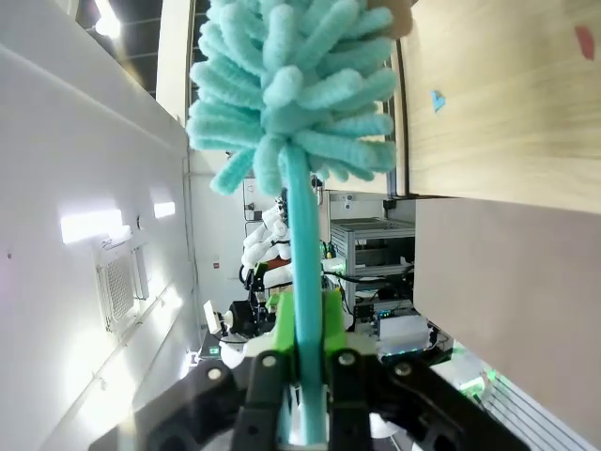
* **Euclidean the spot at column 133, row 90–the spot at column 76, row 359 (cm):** 275.3
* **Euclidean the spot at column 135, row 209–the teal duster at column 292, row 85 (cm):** 356.8
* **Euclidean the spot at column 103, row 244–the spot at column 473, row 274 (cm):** 267.5
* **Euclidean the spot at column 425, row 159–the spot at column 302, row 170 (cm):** 24.2
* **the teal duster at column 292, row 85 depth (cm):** 10.1
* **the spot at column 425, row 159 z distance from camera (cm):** 31.4
